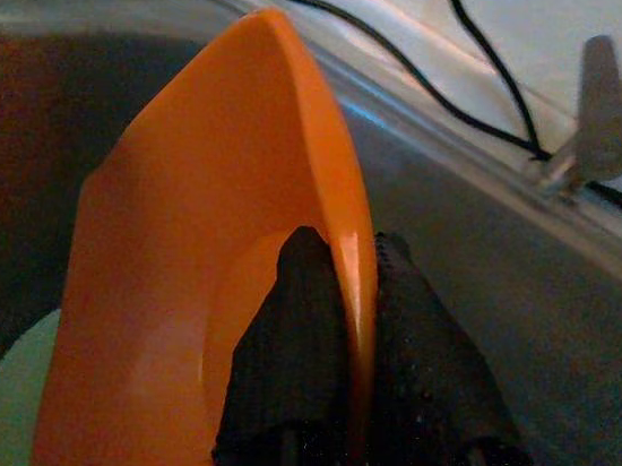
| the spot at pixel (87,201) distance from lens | 21.3 cm |
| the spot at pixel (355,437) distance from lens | 6.7 cm |
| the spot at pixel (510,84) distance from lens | 27.5 cm |
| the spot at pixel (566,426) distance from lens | 30.3 cm |
